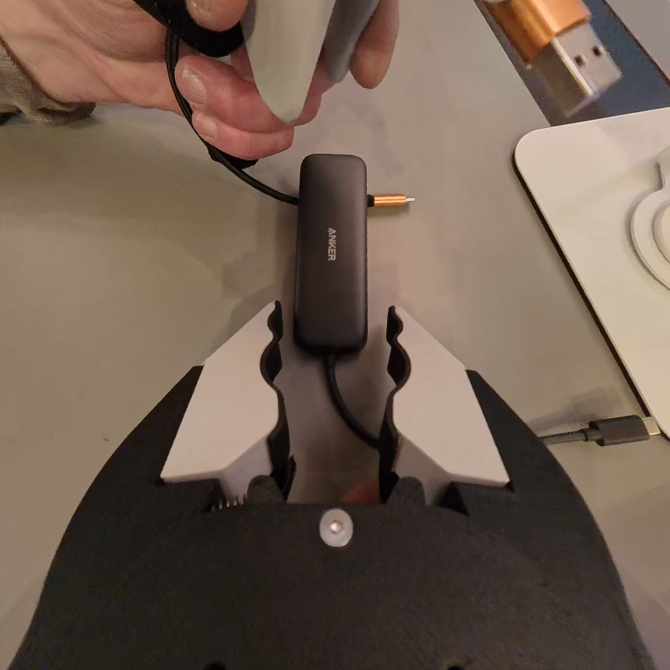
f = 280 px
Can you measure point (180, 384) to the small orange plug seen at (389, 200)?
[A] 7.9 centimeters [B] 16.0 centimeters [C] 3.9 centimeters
B
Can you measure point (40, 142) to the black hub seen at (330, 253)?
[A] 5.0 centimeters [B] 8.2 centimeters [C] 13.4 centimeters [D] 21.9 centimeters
D
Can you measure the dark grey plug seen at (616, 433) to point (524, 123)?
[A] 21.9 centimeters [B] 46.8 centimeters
A
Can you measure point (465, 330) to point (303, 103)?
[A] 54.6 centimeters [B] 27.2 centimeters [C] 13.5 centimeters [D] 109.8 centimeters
C
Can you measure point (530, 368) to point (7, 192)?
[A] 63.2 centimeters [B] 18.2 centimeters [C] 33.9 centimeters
C
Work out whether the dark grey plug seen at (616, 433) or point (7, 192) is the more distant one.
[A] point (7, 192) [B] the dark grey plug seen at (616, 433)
A
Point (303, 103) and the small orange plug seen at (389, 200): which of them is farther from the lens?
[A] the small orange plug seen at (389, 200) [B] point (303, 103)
A
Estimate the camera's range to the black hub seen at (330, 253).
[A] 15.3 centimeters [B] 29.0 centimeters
A
